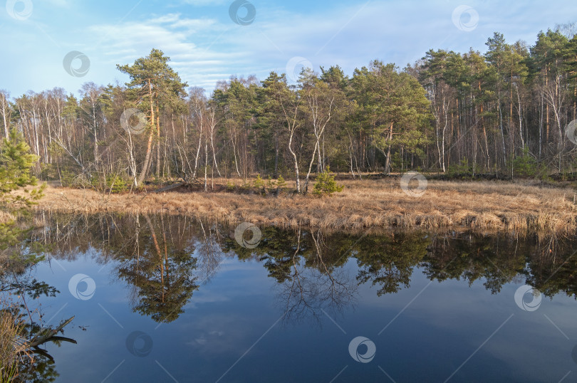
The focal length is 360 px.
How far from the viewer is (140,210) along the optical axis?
23.0 m

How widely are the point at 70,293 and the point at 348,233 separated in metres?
10.7

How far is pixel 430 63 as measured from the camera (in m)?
47.0

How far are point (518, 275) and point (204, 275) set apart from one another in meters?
9.36

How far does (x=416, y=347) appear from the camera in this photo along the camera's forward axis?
266 inches

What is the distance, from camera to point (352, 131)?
128ft

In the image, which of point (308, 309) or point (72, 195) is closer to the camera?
point (308, 309)

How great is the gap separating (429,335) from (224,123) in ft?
122

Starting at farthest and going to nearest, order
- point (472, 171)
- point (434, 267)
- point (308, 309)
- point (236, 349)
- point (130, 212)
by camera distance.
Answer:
1. point (472, 171)
2. point (130, 212)
3. point (434, 267)
4. point (308, 309)
5. point (236, 349)

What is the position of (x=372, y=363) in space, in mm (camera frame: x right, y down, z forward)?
(1469, 3020, 6332)

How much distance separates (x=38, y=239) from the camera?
1552 cm

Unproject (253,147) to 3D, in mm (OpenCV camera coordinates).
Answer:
(-4705, -6063, 49125)

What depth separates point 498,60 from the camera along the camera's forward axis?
38.3 m

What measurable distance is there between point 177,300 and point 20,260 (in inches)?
235

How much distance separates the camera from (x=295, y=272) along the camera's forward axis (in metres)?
11.4

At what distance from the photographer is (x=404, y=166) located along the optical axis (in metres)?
42.3

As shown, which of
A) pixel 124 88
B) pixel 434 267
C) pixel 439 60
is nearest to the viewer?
pixel 434 267

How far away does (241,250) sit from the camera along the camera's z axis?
14422 millimetres

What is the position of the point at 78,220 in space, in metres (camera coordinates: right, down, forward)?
(-11.98, 1.65, 20.59)

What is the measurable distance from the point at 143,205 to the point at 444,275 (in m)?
19.2

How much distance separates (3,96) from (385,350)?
174 feet

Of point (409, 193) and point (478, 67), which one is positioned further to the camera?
point (478, 67)

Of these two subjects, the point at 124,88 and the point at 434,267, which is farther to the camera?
the point at 124,88
